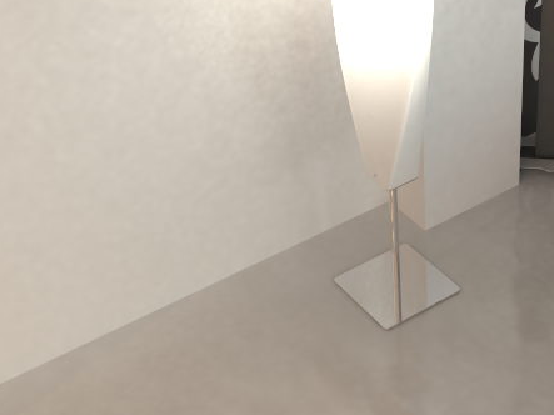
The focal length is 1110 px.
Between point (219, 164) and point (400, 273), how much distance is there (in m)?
0.65

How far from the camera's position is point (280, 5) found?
3066 millimetres

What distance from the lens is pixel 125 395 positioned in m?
3.12

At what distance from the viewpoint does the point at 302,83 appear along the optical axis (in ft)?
10.7

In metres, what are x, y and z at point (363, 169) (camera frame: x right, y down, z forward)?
(0.28, -0.12, 3.56)

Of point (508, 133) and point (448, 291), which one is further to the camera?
point (508, 133)

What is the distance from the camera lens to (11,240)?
9.82ft

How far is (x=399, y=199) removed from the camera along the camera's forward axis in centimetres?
363

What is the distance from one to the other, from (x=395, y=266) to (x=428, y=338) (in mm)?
246

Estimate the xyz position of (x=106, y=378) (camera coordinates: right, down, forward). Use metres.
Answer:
(-0.47, 0.47, 3.18)

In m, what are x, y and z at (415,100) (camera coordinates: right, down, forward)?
(0.37, -0.28, 2.90)

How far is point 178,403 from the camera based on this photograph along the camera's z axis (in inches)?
121

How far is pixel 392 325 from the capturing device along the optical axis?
3.22 metres

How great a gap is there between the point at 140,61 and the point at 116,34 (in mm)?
112

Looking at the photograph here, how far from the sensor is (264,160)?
332cm

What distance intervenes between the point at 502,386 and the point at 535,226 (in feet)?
2.30

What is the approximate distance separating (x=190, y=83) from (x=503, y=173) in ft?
3.84

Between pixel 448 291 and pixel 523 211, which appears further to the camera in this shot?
pixel 523 211

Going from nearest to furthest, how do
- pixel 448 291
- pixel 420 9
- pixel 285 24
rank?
pixel 420 9
pixel 285 24
pixel 448 291

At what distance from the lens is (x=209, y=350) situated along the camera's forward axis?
323 centimetres

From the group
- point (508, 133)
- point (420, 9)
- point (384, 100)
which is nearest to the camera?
point (420, 9)

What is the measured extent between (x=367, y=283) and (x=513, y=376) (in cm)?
56

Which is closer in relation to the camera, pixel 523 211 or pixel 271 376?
pixel 271 376
